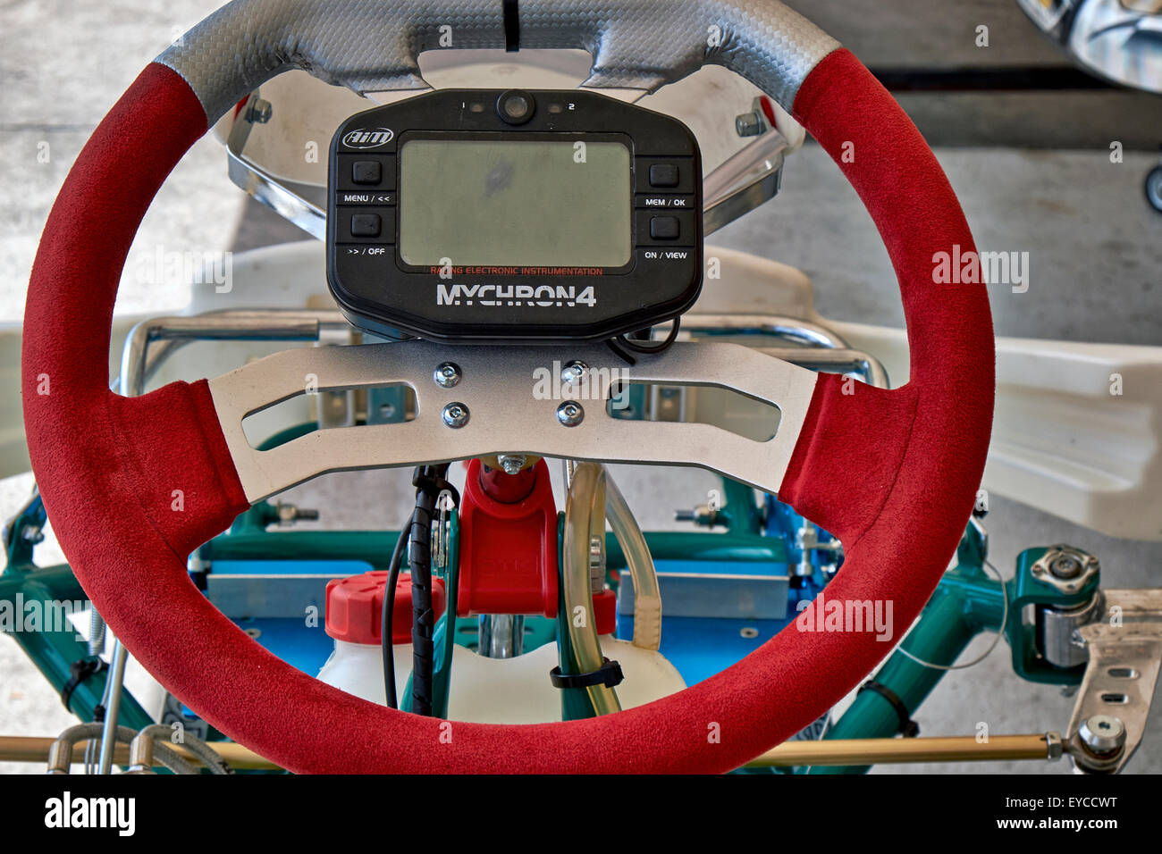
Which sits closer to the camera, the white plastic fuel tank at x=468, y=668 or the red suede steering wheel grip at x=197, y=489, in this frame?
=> The red suede steering wheel grip
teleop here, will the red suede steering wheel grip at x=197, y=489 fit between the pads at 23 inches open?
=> Yes
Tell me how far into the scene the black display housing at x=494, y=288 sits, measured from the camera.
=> Around 24.9 inches
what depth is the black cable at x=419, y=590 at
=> Around 27.5 inches
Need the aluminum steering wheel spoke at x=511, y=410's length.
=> Around 8.9 inches
